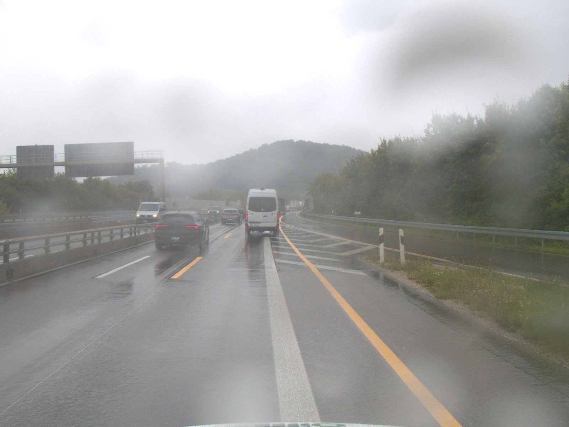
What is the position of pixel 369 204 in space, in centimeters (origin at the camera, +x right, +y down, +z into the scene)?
(932, -99, 6329)

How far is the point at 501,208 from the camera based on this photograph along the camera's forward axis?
110 ft

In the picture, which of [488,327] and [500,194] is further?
[500,194]

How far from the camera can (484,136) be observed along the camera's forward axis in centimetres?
3553

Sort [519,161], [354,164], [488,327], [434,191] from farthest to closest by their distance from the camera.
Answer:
[354,164] > [434,191] > [519,161] > [488,327]

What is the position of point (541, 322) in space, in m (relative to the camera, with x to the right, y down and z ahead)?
(3.32, 1.35, 7.53)

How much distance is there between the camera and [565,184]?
2863 centimetres

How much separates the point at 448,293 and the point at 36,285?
8.60 meters

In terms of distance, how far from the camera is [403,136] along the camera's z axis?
167ft

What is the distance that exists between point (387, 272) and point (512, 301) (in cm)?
590

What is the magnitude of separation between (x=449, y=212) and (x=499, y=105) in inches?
313

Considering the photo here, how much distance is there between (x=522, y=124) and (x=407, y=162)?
17051 millimetres

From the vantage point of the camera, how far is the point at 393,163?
5242cm

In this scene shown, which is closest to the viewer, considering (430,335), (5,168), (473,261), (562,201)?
(430,335)

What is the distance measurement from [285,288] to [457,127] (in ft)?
115

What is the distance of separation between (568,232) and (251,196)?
16.2 m

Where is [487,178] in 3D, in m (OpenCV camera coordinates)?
(12.52, -2.07, 35.71)

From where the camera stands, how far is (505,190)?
34393mm

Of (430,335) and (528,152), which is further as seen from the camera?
(528,152)

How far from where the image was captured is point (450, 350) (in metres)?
6.55

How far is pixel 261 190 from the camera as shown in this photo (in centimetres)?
3228

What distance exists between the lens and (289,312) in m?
8.66

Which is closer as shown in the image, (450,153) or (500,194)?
(500,194)
